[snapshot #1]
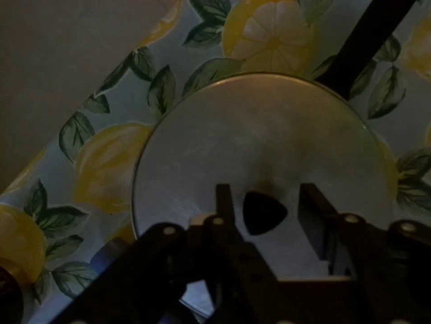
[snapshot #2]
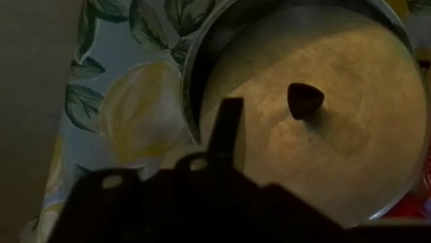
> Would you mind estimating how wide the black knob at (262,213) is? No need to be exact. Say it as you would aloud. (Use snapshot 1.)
two centimetres
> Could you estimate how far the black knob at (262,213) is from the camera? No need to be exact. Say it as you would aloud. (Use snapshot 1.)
eighteen centimetres
